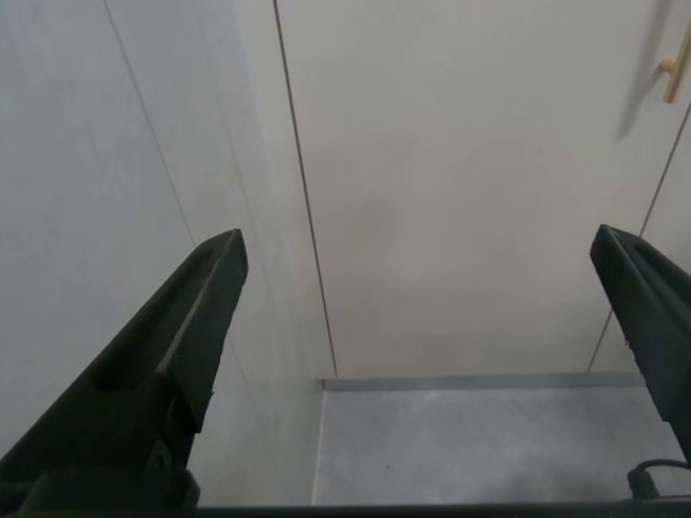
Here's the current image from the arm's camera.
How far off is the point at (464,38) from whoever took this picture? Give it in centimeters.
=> 42.0 cm
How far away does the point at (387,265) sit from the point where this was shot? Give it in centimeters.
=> 59.5 cm
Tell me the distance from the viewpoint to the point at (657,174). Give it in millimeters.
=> 489 mm
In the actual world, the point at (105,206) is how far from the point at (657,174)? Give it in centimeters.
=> 53.5 cm
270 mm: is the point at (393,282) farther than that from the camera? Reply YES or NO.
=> YES
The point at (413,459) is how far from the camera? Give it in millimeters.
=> 719 mm
